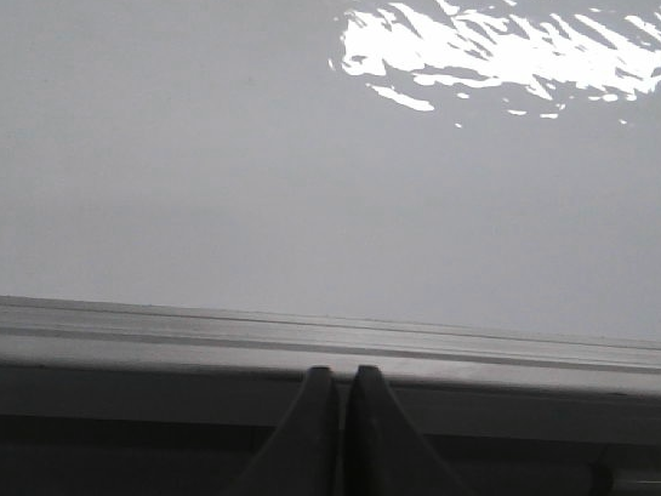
Q1. Judging from the image, how far is point 408,376 from point 252,252, in mm? Format: JSON
A1. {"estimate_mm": 61}

Q2. At what distance from the camera does the edge strip near 141,330 appear, in mm? Format: JSON
A2. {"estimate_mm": 173}

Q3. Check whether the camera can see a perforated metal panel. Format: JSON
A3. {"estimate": false}

